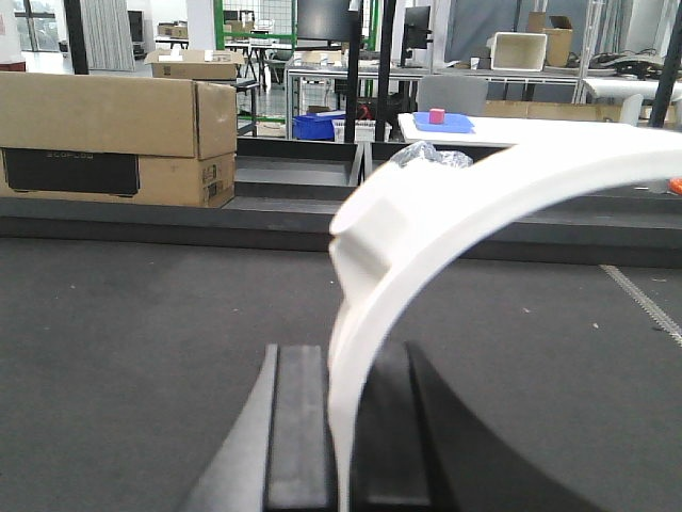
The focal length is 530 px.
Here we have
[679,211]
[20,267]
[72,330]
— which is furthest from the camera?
[679,211]

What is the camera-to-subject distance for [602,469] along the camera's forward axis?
52.8 centimetres

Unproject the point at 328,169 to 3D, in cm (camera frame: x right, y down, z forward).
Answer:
(-4.8, -22.7, 170.9)

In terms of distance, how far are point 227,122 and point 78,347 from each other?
1.860 ft

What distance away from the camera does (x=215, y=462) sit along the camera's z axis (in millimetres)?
77

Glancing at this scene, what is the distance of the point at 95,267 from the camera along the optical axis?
88.3 cm

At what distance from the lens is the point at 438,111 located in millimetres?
2271

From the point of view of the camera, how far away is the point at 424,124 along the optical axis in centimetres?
221.7

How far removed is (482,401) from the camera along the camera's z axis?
2.022 ft

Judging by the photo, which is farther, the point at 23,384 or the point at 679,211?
the point at 679,211

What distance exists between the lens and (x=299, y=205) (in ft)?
3.904

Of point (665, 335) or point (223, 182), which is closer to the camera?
point (665, 335)

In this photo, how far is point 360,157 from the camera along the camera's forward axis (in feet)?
5.685

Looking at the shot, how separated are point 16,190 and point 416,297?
749mm

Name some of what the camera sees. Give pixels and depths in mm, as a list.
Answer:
- pink block (436, 116): 2263 mm

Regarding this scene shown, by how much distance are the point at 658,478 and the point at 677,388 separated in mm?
166

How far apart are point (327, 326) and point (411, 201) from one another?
67.0cm

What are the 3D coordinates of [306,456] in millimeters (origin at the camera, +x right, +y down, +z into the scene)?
(-5, 32, 77)
